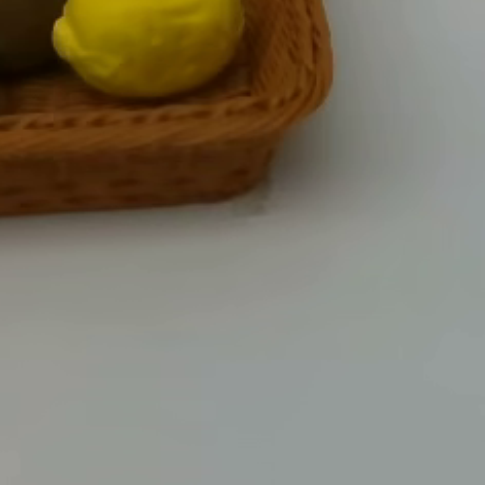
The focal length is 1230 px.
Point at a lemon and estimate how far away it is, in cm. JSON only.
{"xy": [151, 27], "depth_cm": 54.1}
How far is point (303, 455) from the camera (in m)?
0.460
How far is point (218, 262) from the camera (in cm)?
53.0
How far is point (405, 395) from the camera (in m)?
0.479
